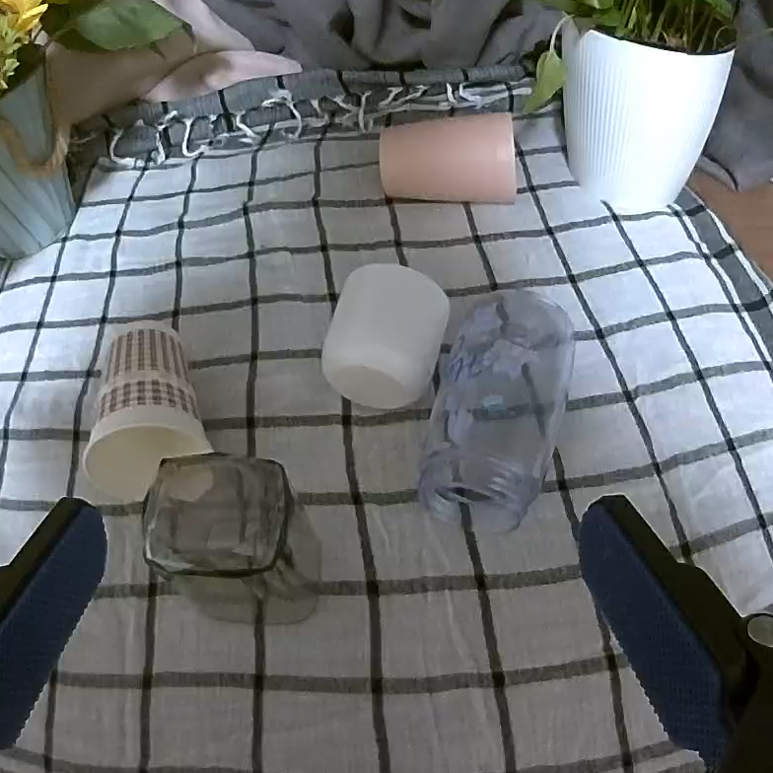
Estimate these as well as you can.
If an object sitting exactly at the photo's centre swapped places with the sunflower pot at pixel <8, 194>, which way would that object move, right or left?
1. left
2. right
1
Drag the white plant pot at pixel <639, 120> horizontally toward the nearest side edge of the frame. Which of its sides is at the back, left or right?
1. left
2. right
1
